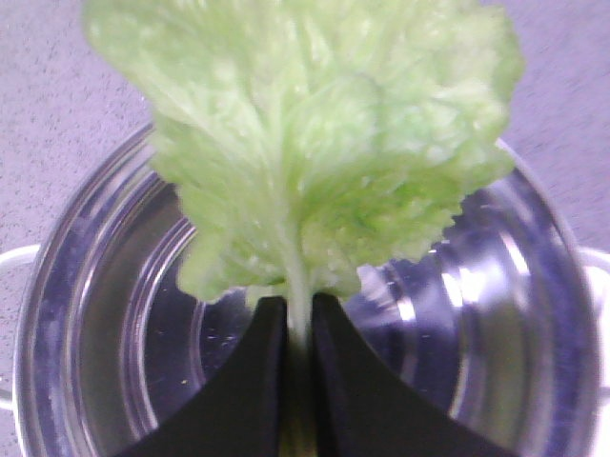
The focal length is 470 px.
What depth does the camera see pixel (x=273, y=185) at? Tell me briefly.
Roughly 10.8 centimetres.
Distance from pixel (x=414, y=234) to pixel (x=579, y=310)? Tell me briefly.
9.9 centimetres
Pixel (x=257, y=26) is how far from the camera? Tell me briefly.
Maybe 10.6 centimetres.
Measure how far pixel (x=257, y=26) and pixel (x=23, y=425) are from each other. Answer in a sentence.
It's about 16.6 centimetres.
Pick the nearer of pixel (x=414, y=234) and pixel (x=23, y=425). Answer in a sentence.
That's pixel (x=414, y=234).
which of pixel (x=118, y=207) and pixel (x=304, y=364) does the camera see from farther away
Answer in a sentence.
Pixel (x=118, y=207) lies farther out.
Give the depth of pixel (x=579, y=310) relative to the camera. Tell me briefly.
Around 18.0 centimetres.
